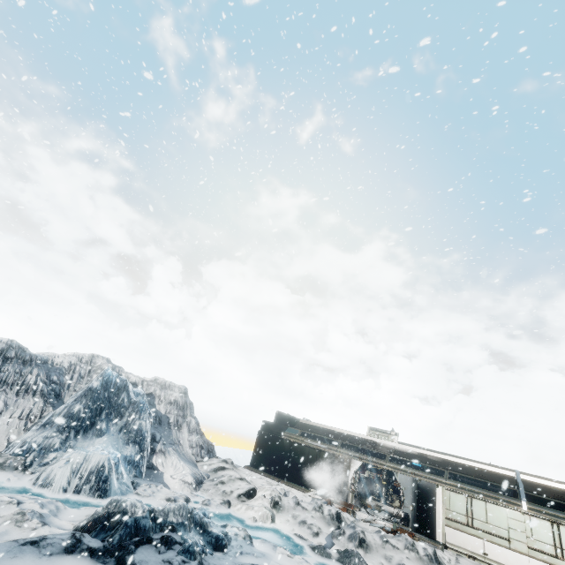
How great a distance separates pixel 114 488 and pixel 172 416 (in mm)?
9602

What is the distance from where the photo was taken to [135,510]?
31.4 ft

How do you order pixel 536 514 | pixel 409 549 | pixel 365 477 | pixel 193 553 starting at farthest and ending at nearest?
1. pixel 365 477
2. pixel 536 514
3. pixel 409 549
4. pixel 193 553

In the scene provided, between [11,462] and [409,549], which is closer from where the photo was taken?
[11,462]

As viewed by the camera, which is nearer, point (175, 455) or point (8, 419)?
point (8, 419)

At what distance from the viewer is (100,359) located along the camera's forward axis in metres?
23.3

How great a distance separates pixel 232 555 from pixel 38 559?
6071mm

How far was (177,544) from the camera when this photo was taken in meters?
9.12

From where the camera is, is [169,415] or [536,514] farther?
[169,415]

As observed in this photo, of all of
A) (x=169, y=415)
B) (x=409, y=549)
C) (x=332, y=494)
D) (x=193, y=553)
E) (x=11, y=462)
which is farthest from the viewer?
(x=169, y=415)

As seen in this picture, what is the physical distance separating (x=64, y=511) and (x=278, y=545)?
9.25 m

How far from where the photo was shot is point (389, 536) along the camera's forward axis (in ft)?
50.6

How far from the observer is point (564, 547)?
1363cm

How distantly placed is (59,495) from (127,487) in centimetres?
316

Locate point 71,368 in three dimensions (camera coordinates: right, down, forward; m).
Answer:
(-15.66, 6.40, 21.02)

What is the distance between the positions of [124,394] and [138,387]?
3759mm

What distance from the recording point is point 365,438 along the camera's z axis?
23.0m

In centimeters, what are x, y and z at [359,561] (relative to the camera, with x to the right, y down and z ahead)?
(337, 1219, 1233)

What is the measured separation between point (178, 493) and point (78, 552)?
24.6ft

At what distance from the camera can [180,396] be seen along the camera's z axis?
2447cm

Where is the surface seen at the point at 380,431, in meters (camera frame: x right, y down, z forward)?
(8.79, 13.28, 25.22)

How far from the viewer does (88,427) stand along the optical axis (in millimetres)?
16516

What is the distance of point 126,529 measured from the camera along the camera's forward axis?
8812mm
